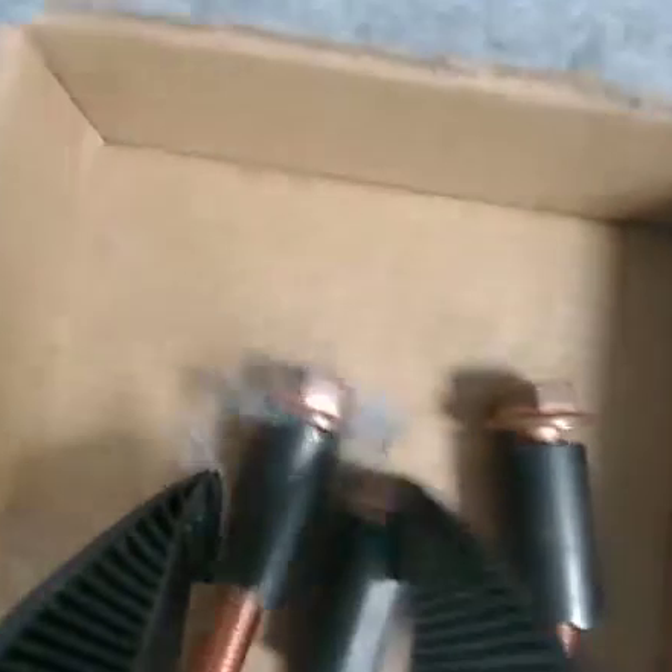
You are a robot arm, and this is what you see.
Let me know the length of the short dark metal sleeve @ (546, 502). Report lengths in centimeters.
3.3
Which is at less depth: the short dark metal sleeve @ (546, 502) or the cardboard box?
short dark metal sleeve
